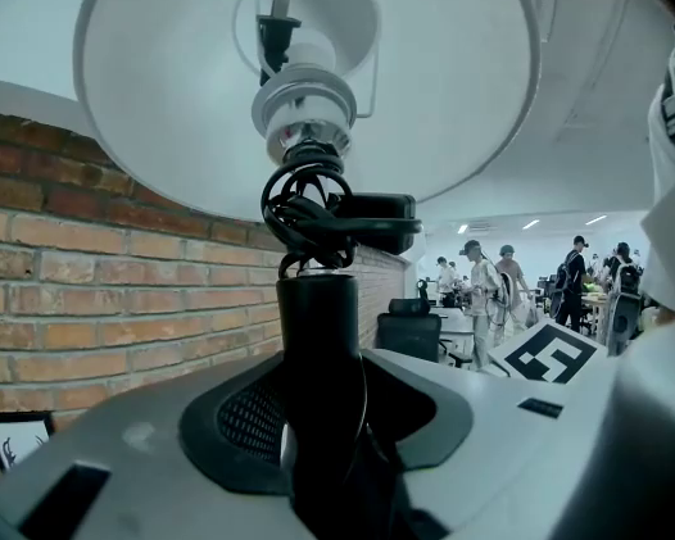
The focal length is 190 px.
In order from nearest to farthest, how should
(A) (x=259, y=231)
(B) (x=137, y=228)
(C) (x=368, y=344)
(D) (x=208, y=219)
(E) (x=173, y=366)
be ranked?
(B) (x=137, y=228)
(E) (x=173, y=366)
(D) (x=208, y=219)
(A) (x=259, y=231)
(C) (x=368, y=344)

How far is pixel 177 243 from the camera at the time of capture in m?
0.339

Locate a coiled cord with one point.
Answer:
(309, 205)

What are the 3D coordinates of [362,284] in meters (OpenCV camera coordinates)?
(0.175, 0.099, 1.353)

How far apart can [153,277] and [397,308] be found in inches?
64.34

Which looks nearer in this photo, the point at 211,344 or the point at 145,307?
the point at 145,307

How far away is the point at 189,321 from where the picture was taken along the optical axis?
0.361 meters

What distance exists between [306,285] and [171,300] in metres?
0.428

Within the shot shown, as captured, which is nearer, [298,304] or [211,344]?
[298,304]

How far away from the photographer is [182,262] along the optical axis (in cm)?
35.1

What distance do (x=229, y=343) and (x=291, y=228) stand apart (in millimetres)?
507

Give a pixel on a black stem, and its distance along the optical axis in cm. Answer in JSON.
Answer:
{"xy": [318, 353], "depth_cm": 7.6}

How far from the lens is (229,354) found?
1.471ft

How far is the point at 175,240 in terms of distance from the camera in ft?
1.094

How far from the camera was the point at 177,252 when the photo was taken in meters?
0.340

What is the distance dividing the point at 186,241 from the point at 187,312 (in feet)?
0.528

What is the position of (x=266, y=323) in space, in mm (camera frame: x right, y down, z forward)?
(-220, 171, 573)

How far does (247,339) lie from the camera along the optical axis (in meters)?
0.504

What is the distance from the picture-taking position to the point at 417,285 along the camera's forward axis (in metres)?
3.194
